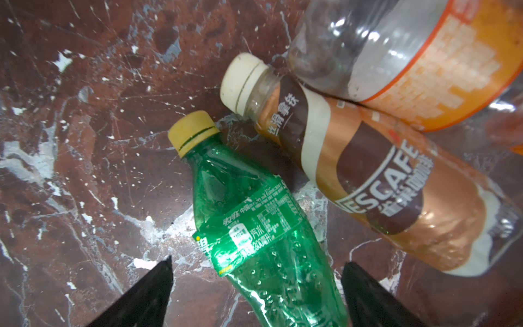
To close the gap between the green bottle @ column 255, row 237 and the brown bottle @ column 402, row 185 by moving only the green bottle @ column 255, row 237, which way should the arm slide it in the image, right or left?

Right

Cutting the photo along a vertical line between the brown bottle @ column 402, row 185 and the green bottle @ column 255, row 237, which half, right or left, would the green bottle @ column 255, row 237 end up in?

Left

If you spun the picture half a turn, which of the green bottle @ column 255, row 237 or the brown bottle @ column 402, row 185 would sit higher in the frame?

The green bottle

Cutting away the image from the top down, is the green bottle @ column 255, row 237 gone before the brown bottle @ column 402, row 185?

No

